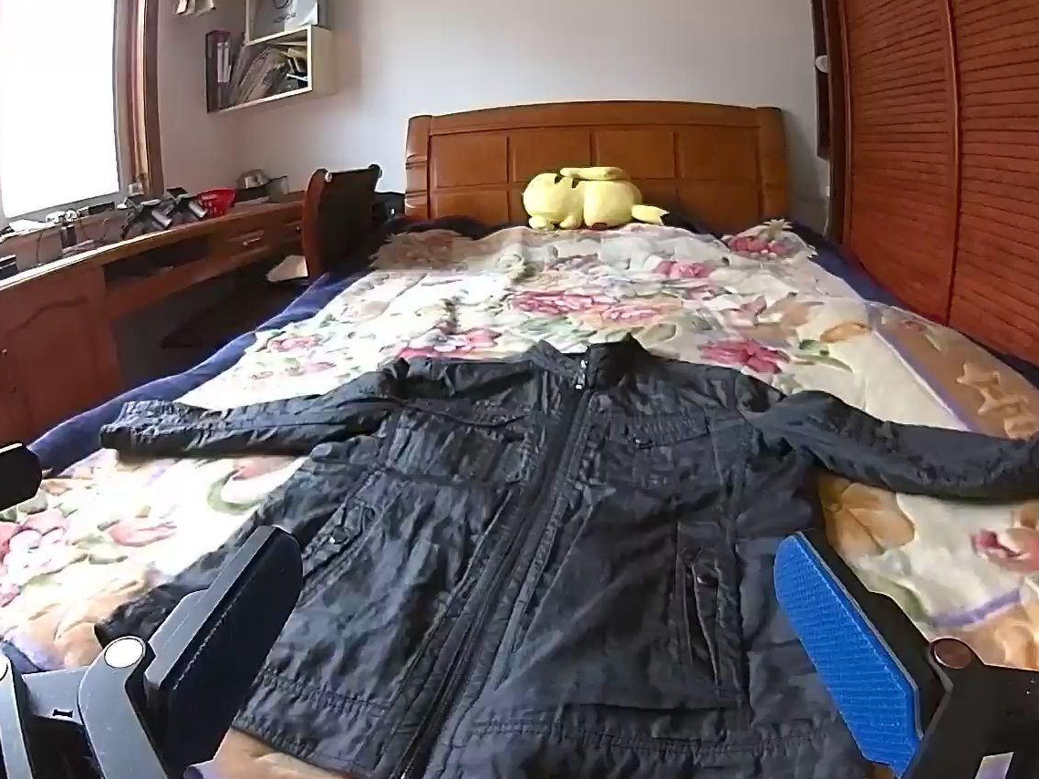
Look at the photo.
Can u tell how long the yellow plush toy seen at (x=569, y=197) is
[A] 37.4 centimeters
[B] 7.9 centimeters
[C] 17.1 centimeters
A

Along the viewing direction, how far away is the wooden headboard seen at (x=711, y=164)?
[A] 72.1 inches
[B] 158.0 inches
A

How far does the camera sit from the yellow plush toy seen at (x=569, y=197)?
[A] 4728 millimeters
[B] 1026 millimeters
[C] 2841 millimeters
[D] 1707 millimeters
D

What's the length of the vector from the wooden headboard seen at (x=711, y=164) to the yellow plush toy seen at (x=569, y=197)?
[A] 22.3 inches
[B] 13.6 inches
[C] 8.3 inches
A

